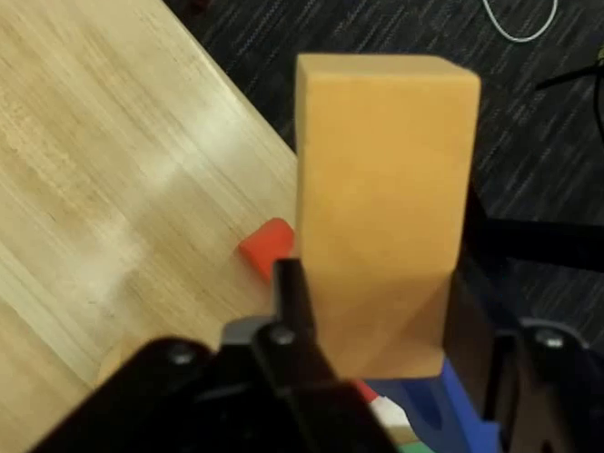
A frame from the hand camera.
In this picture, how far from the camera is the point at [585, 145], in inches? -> I'd say 67.2 in.
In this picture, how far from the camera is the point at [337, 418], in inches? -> I'd say 3.7 in.
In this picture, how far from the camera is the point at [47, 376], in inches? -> I'd say 19.5 in.
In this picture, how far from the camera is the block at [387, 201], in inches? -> I'd say 6.3 in.
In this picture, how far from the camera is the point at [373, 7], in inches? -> I'd say 62.0 in.
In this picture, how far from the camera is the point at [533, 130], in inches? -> I'd say 65.9 in.
